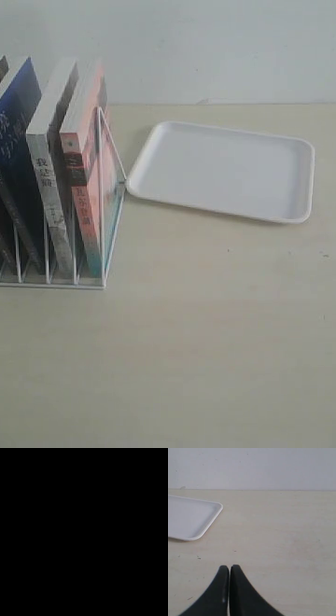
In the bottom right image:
<question>How much lateral travel brings the tool tip in line with the tray seen at (169,516)? Tell me briefly.</question>
<answer>Probably 0.170 meters left.</answer>
<question>Looking down the gripper's axis, how far ahead of the tips is the tray seen at (169,516)? Tell me briefly.</question>
<answer>Looks like 0.400 meters.</answer>
